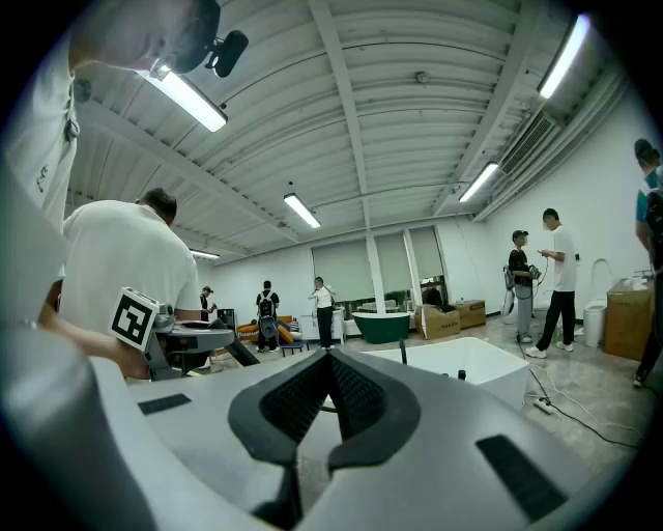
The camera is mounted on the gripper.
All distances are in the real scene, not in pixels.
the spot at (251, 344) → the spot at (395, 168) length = 486.6 centimeters
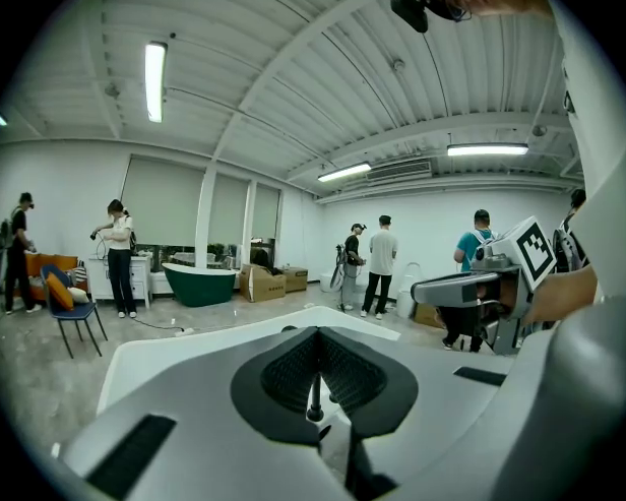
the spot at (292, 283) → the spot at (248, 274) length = 105.1 centimeters
